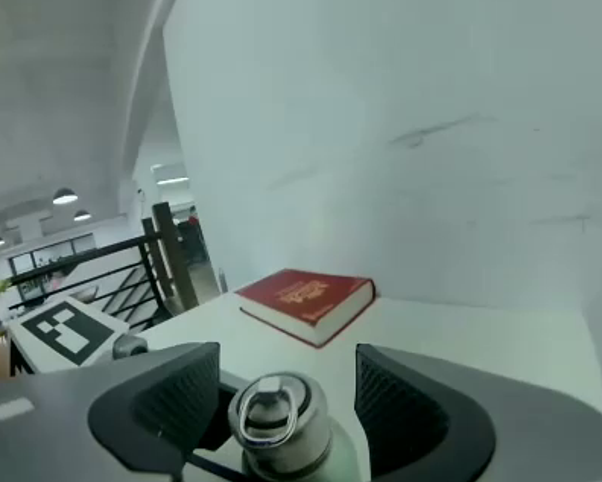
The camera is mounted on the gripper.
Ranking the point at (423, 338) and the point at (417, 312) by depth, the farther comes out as the point at (417, 312).
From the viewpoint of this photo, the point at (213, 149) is 758 mm away.
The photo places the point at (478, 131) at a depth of 260 mm.
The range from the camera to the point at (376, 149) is 376 mm.
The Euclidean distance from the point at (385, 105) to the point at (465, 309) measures 360 mm.
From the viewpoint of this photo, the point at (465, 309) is 328 mm away.
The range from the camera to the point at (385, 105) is 338 mm.
